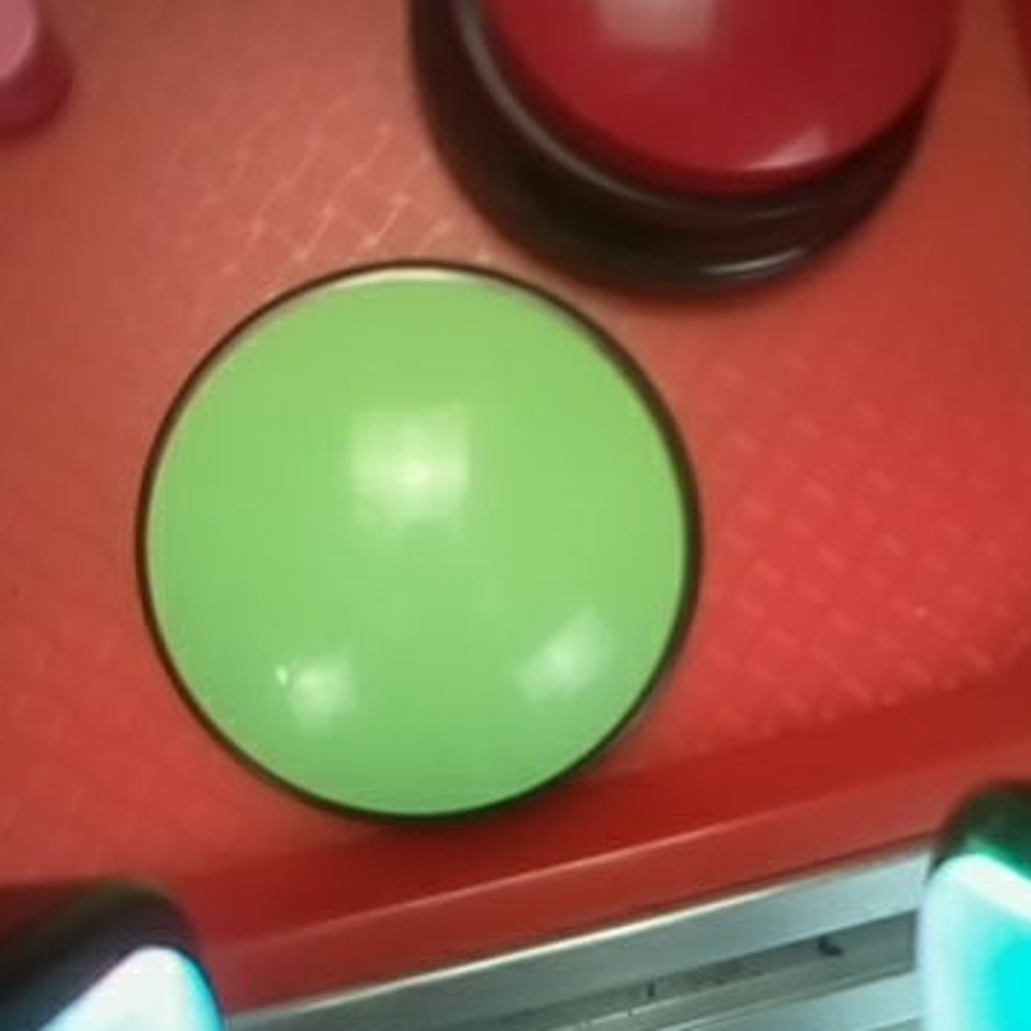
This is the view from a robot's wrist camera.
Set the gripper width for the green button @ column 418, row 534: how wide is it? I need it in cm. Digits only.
7.2
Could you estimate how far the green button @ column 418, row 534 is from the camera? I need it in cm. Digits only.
12.4
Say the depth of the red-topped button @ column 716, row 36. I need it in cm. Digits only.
12.7
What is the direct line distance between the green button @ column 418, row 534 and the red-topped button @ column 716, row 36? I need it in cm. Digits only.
7.9
